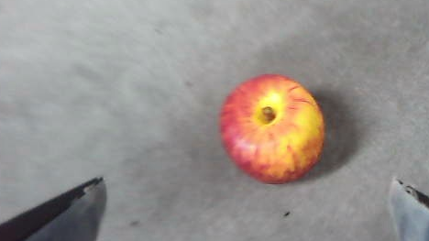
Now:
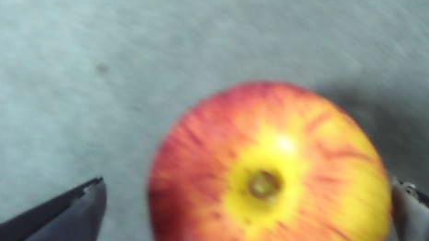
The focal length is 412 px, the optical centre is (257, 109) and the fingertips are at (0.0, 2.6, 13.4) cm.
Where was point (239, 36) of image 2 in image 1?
[261, 66]
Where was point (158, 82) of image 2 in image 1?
[217, 90]
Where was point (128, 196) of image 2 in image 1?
[199, 146]
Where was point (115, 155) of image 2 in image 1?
[194, 126]
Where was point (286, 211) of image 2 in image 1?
[275, 120]
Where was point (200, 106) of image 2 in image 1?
[245, 82]
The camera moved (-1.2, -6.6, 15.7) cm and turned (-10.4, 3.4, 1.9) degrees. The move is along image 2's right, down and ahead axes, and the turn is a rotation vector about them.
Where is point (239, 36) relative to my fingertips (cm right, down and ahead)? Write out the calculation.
In image 1: (261, 66)
Lens distortion: small
Without the rotation = (261, 66) rotated by (10.4, -3.4, -1.9) degrees = (233, -12)
Shift in y = -12 - 36 = -48 px
Pixels from centre = -12 - 109 = -121 px
Depth = (focal length × move down - pixels from centre × move ahead) / shift = (412 × (-6.6) - (-121) × 15.7) / (-48) = (-2719.2 - (-1899.7)) / (-48) = -819.5 / (-48) = 17.1 cm
Right of the camera = (x - centre x) × depth / focal length = (239 - 257) × 17.1 / 412 = -0.7 cm
Down from the camera = (y - centre y) × depth / focal length = (36 - 109) × 17.1 / 412 = -3.0 cm
From the fingertips = (right, down, depth) - fingertips = (-0.7, -3.0, 17.1) - (0.0, 2.6, 13.4) = (-0.7, -5.6, 3.7) cm
Between the fingers? no
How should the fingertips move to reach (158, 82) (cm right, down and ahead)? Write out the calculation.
In image 1: (217, 90)
Lens distortion: small
Without the rotation = (217, 90) rotated by (10.4, -3.4, -1.9) degrees = (189, 15)
Shift in y = 15 - 82 = -67 px
Pixels from centre = 15 - 109 = -94 px
Depth = (focal length × move down - pixels from centre × move ahead) / shift = (412 × (-6.6) - (-94) × 15.7) / (-67) = (-2719.2 - (-1475.8)) / (-67) = -1243.4 / (-67) = 18.6 cm
Right of the camera = (x - centre x) × depth / focal length = (158 - 257) × 18.6 / 412 = -4.5 cm
Down from the camera = (y - centre y) × depth / focal length = (82 - 109) × 18.6 / 412 = -1.2 cm
From the fingertips = (right, down, depth) - fingertips = (-4.5, -1.2, 18.6) - (0.0, 2.6, 13.4) = (-4.5, -3.8, 5.2) cm
Between the fingers? no
